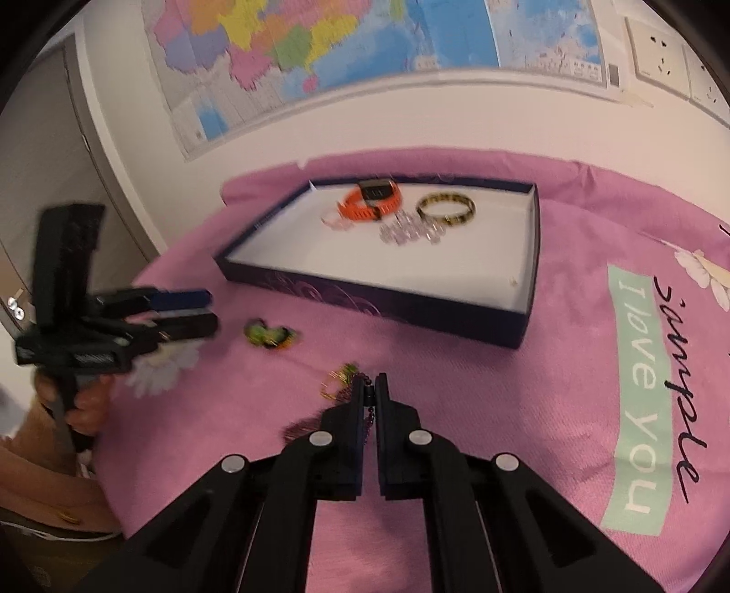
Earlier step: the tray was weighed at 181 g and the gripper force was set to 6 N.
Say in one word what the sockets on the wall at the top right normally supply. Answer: Electricity
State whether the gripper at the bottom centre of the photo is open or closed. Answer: Nearly closed
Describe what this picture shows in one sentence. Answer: A black gripper reaches over a pink cloth with small jewellery on it, in front of a shallow white tray with dark sides holding an orange-banded watch and bracelets, while a hand holds another black gripper on the left and a map hangs on the wall.
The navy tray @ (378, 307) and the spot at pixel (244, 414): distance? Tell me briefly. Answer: About 11.5 cm apart.
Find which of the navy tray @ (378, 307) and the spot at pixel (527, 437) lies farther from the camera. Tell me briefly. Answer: The navy tray @ (378, 307) is further away.
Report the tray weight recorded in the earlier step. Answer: 181 g
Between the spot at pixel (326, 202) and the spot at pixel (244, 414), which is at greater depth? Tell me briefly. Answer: The spot at pixel (326, 202) is the more distant one.
